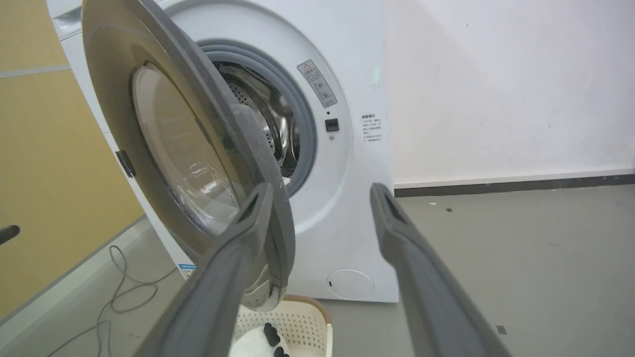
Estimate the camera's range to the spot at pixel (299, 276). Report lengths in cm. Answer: The spot at pixel (299, 276) sits about 61.1 cm away.
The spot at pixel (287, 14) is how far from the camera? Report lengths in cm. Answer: 35.1 cm or so.
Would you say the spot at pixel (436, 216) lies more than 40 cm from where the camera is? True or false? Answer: true
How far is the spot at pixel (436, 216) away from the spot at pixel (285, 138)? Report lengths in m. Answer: About 0.674 m apart.
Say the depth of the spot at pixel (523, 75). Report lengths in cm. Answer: Around 74.7 cm.
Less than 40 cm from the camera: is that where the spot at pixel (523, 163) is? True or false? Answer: false
